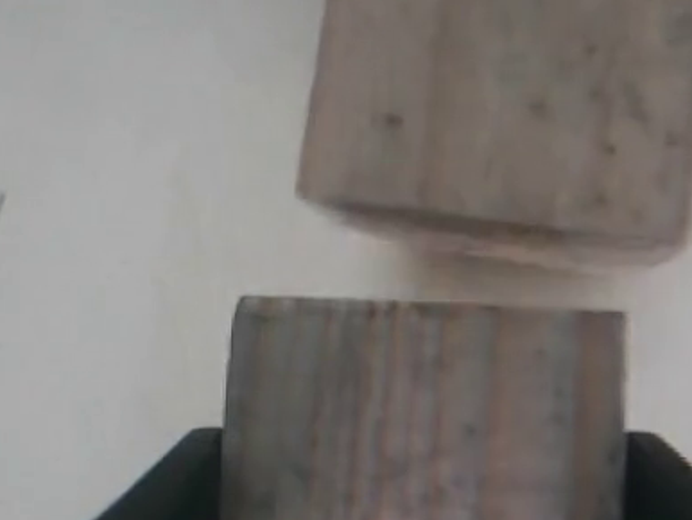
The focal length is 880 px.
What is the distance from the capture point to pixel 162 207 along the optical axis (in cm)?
20.2

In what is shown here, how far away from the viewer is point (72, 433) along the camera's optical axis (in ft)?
0.653

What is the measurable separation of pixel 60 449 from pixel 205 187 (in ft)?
0.212

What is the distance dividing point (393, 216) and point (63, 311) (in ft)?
0.312

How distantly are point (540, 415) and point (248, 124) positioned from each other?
0.398ft

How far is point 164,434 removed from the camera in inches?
7.69

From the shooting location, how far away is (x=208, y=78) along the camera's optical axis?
20.5 centimetres

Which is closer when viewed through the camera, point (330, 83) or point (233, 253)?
point (330, 83)

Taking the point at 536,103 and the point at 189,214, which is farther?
the point at 189,214

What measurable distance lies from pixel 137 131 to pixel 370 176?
87 millimetres

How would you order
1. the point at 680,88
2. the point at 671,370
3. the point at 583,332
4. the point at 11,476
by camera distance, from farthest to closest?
1. the point at 11,476
2. the point at 671,370
3. the point at 680,88
4. the point at 583,332

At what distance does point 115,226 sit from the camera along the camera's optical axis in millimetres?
204

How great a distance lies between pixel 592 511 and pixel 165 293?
0.406 feet

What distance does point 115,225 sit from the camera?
0.669 feet

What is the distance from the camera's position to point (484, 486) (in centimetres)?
9.8

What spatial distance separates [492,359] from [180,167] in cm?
12.0

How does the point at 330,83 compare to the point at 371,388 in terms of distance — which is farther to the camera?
the point at 330,83

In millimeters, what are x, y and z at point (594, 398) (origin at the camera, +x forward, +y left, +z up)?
(100, -28, -16)

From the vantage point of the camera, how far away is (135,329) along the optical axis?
200 mm

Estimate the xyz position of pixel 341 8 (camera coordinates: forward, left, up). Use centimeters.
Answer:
(14.2, 0.1, 4.0)

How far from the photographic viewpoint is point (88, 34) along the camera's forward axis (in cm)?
21.2

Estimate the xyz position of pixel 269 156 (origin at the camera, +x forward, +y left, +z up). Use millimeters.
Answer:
(200, 17, 23)

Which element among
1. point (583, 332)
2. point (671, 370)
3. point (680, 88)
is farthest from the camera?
point (671, 370)
